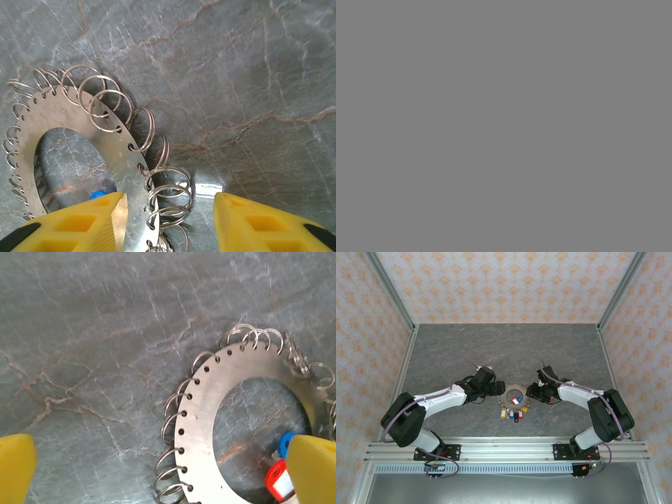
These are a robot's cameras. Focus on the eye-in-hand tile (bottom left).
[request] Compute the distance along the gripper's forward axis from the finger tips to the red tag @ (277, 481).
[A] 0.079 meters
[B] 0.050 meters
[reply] B
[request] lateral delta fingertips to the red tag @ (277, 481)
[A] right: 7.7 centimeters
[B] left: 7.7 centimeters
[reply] A
